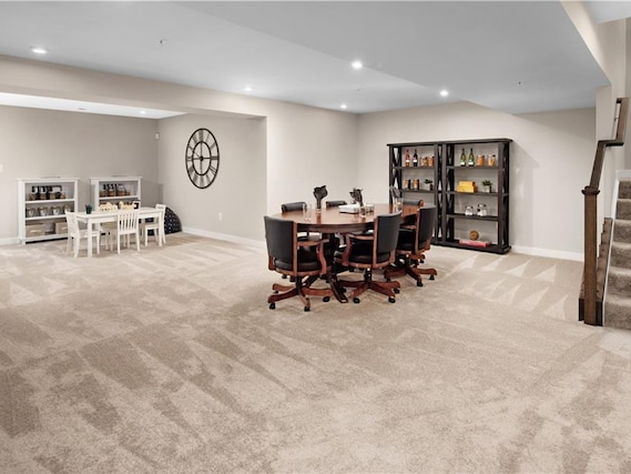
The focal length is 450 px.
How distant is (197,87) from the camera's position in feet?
19.7

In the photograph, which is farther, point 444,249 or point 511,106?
point 444,249

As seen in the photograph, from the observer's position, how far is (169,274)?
5.42 meters

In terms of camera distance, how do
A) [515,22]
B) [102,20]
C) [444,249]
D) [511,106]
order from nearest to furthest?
[515,22]
[102,20]
[511,106]
[444,249]

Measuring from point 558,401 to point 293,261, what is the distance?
89.7 inches

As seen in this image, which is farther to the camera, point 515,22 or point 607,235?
point 607,235

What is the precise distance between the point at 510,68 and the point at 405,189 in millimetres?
3870

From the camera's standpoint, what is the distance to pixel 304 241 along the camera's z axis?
165 inches

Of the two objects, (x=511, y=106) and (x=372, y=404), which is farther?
(x=511, y=106)

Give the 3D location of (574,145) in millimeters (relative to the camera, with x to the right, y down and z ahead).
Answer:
(3572, -1252, 6294)

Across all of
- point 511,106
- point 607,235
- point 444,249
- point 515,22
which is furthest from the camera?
point 444,249

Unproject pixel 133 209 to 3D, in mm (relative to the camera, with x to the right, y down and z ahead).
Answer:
(-2992, -455, 7337)

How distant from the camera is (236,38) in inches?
154

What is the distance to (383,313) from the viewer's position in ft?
12.9

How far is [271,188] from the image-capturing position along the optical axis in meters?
7.09

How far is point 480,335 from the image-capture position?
11.2 ft

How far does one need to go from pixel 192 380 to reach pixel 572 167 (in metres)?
5.93

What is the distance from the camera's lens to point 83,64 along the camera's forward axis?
4786 mm

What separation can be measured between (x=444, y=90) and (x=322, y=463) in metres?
4.22

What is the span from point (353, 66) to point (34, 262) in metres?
4.98

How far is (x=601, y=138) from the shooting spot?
462 centimetres

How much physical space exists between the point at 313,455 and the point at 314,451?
3 centimetres

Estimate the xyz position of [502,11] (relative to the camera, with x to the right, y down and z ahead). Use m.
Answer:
(1.09, -1.31, 2.64)
